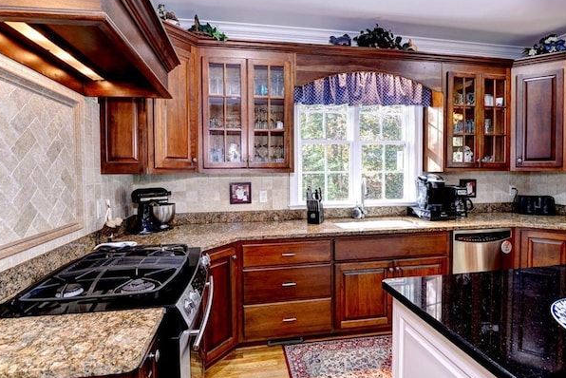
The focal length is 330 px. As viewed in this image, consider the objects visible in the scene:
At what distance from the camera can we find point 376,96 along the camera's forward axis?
297cm

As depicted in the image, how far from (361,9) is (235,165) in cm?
160

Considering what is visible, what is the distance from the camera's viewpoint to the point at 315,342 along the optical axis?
259cm

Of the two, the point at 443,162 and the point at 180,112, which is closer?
the point at 180,112

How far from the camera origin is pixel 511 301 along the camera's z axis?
1146 millimetres

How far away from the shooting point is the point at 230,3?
2.53 m

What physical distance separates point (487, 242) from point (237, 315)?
216 cm

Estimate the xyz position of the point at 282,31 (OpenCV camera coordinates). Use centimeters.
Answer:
(0, -141, 298)

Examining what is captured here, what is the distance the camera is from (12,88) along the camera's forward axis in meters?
1.35

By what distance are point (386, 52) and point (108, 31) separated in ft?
8.07

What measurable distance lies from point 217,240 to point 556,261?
2.76 m

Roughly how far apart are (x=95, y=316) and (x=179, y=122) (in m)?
1.59

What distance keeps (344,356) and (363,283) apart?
21.7 inches

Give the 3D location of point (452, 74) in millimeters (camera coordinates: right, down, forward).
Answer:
(1558, -1052, 3060)

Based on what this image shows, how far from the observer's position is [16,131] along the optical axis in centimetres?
138

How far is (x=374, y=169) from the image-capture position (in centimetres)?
333

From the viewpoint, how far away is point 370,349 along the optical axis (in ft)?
8.18

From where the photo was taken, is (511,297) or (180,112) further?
(180,112)

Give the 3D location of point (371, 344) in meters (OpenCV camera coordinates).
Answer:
(0.69, 1.20, 2.57)

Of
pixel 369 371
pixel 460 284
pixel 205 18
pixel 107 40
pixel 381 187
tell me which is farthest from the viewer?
pixel 381 187

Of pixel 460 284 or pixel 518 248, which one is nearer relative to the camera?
pixel 460 284

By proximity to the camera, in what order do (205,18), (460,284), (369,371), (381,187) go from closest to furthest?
(460,284), (369,371), (205,18), (381,187)

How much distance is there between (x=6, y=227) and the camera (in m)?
1.31
